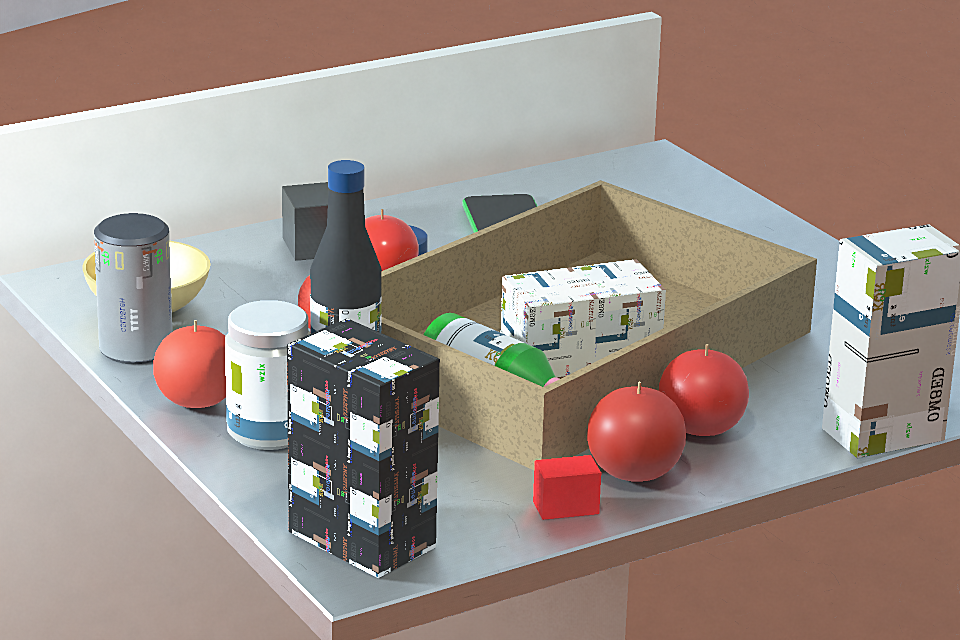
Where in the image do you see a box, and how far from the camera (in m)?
[362, 446], 1.898 m

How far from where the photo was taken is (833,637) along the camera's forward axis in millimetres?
3315

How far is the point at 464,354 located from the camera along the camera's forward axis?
6.947 feet

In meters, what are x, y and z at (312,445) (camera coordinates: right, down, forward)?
(-0.129, 0.097, 1.939)

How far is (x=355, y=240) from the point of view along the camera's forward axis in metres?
2.086

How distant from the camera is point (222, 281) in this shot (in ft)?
7.915

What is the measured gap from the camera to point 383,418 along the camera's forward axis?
1.877 meters

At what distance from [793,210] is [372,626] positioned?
2803 millimetres

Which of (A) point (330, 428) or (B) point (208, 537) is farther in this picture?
(B) point (208, 537)

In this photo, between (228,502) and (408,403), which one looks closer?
(408,403)

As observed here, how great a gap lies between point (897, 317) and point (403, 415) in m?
0.449

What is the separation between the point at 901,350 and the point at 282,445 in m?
0.523

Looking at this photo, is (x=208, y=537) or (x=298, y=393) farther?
(x=208, y=537)

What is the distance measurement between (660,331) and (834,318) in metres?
0.150

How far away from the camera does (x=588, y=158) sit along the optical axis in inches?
106.97

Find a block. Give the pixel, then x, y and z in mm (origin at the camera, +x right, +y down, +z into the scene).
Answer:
[567, 487], at (70, 134, 2013)

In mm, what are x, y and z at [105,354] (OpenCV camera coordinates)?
(-335, 31, 2254)

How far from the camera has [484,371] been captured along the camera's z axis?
2.098 meters

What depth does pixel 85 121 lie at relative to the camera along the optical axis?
7.994 ft
